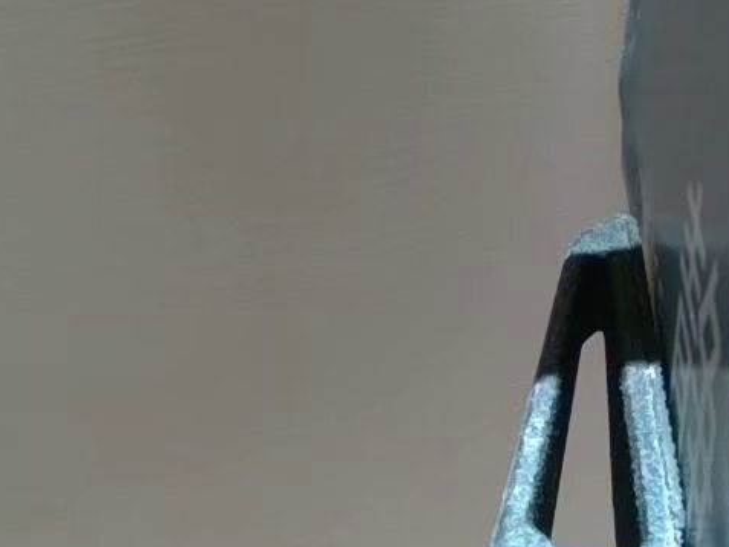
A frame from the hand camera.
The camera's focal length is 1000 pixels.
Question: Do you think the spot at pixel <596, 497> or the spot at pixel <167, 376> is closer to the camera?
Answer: The spot at pixel <167, 376>.

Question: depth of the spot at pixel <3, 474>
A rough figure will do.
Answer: 0.19 m.

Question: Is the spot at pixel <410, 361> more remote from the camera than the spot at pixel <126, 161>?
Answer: Yes.

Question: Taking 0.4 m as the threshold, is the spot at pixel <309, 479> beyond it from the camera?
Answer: No.

